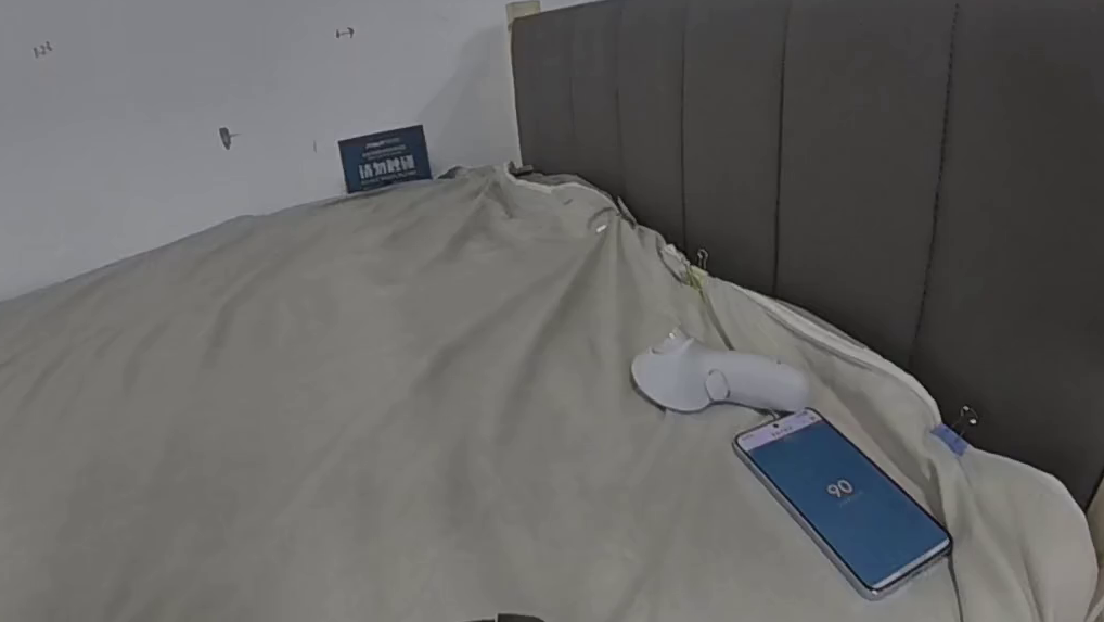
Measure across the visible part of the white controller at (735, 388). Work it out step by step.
Physical size: about 12.9 cm
Edges: (634, 358), (803, 409)
Apparent size = sqrt((803 - 634)^2 + (409 - 358)^2) = 177 px
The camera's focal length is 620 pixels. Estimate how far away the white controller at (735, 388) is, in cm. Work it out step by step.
Distance from the camera = focal length * physical size / apparent size = 620 * 12.9 / 177 = 45.2 cm
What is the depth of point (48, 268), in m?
1.058
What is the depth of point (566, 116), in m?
0.896
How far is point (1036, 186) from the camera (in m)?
0.253
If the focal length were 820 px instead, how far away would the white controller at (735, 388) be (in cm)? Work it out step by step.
Distance from the camera = focal length * physical size / apparent size = 820 * 12.9 / 177 = 59.8 cm
